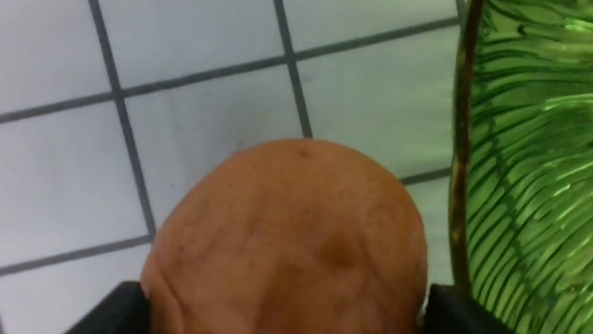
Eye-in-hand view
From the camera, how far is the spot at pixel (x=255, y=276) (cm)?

In camera coordinates, the spot at pixel (x=255, y=276) has a depth of 10.3 cm.

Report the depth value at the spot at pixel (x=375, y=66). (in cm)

Seen from the camera, the spot at pixel (x=375, y=66) lies at a depth of 15.7 cm.

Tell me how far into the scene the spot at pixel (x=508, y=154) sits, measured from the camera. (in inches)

From where the picture was taken, the spot at pixel (x=508, y=154) is about 6.2 in away.

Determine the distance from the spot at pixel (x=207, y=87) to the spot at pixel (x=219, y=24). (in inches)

distance from the spot at pixel (x=207, y=87) to the spot at pixel (x=219, y=24) is roughly 0.7 in

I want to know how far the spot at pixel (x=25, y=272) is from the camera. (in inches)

The spot at pixel (x=25, y=272) sits 6.0 in from the camera.

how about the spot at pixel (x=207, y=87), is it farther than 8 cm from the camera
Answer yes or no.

Yes

